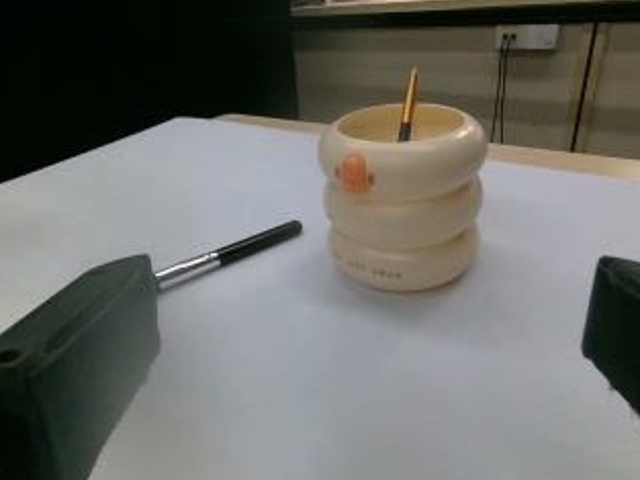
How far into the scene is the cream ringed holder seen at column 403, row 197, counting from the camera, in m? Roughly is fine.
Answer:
~0.24 metres
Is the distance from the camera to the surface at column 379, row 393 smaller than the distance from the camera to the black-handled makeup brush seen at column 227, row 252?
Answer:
yes
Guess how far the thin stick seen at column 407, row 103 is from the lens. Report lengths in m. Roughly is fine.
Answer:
~0.30 metres
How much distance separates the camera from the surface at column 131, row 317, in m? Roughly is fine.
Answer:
~0.07 metres
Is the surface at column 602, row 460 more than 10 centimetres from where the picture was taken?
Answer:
yes
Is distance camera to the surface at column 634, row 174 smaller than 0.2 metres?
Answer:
no
